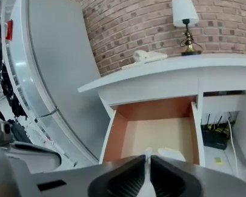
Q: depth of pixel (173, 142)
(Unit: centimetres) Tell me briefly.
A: I'd estimate 26.3 centimeters.
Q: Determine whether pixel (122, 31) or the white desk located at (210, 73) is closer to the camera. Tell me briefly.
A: That would be the white desk located at (210, 73).
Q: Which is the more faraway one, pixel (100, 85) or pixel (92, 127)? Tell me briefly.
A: Pixel (92, 127) is deeper.
